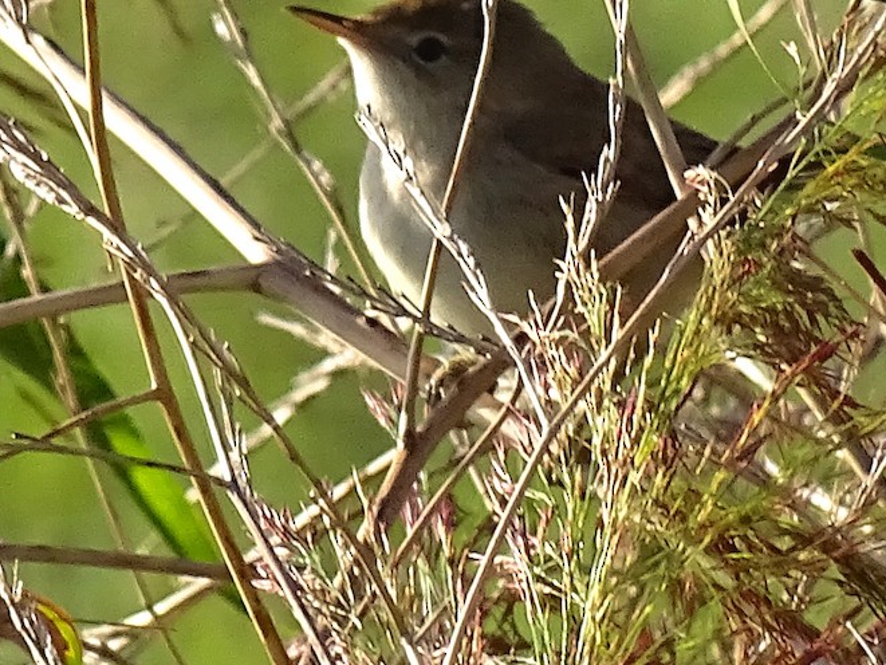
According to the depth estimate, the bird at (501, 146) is 0.607 meters from the camera.
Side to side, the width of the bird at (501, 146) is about 0.053 meters.
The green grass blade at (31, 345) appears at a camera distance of 0.471 meters.
